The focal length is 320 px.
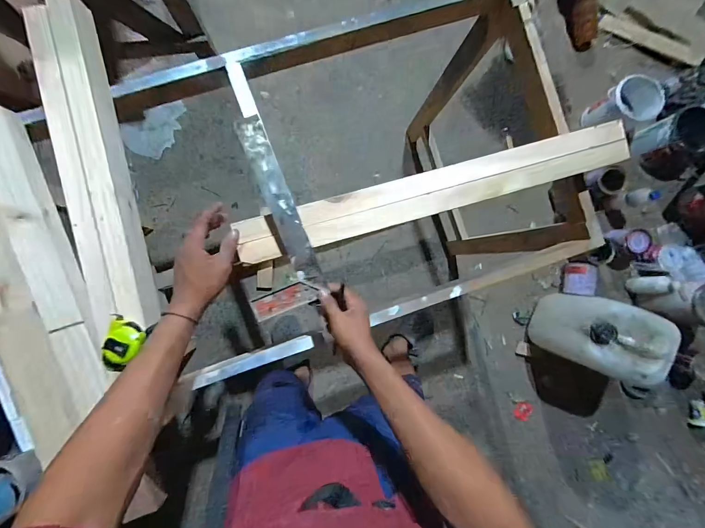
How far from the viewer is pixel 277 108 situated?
1357 millimetres

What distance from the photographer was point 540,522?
144.3 centimetres

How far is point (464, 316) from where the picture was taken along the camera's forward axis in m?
1.416

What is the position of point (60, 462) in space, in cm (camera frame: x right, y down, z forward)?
(-26.6, 18.2, 28.9)

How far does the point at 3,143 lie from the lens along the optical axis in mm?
534

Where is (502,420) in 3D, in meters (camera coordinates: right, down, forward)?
(0.665, 0.696, 1.441)

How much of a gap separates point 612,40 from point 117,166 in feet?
6.797

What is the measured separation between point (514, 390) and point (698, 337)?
782 millimetres

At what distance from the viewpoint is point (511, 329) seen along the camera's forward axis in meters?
1.428

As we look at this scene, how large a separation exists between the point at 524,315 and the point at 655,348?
0.422m

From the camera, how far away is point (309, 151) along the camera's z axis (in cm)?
139.4

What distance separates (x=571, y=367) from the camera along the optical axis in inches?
54.56

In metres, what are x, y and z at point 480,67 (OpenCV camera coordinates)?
(0.556, -0.855, 1.432)

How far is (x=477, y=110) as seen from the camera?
1.507 m

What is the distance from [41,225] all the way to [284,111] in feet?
3.440

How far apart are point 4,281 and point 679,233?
233.3 cm

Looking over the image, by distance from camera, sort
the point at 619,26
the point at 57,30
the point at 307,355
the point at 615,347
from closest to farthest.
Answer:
the point at 57,30
the point at 615,347
the point at 307,355
the point at 619,26

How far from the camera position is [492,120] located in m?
1.480

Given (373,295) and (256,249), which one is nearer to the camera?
(256,249)

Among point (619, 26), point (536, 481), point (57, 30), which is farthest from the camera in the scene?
point (619, 26)

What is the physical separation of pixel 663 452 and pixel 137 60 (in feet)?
8.933

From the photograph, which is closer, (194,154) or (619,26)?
(194,154)

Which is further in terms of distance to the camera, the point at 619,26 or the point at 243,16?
the point at 619,26
